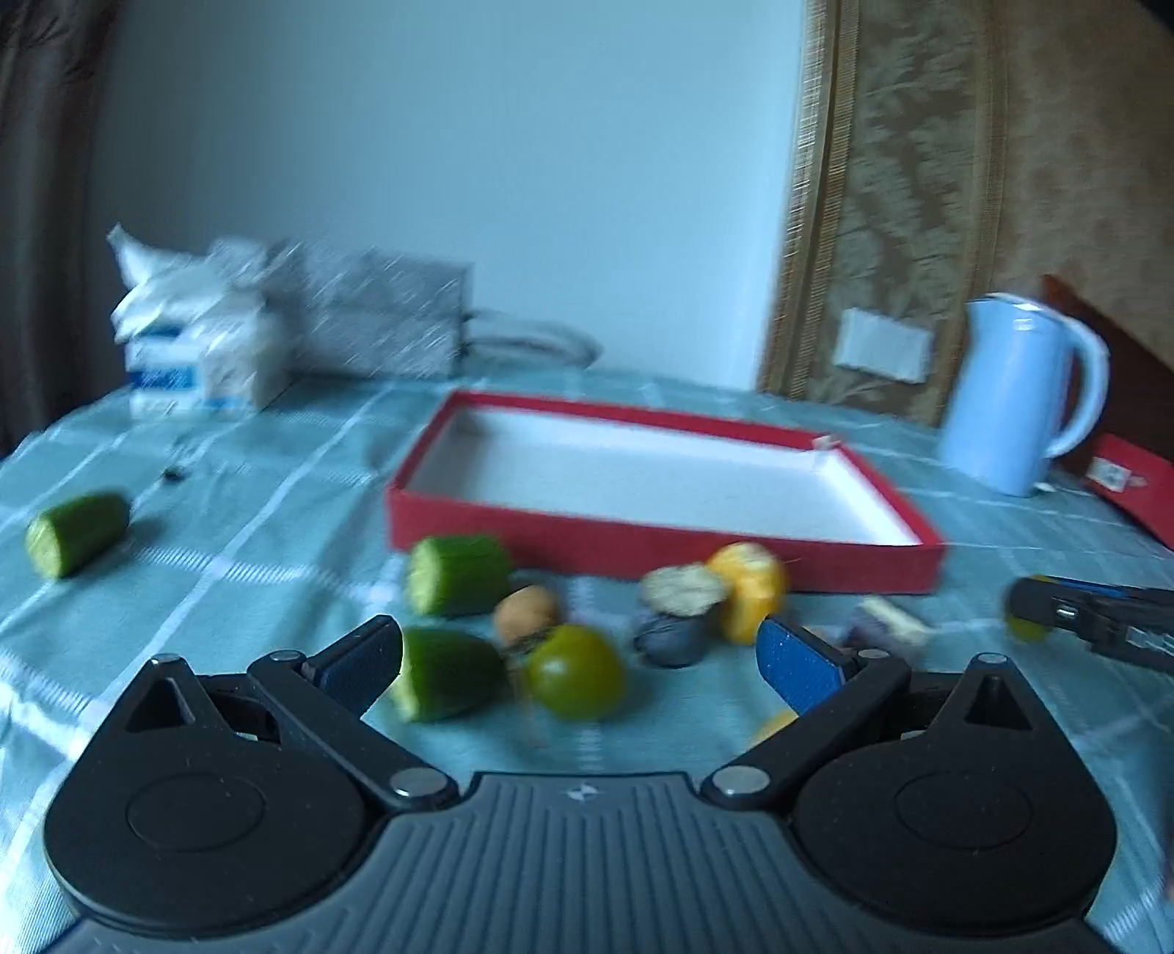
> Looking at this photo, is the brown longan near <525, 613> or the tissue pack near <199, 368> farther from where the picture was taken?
the tissue pack
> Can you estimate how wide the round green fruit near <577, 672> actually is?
3.1 cm
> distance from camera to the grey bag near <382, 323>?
50.2 cm
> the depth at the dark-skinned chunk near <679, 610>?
20.7 cm
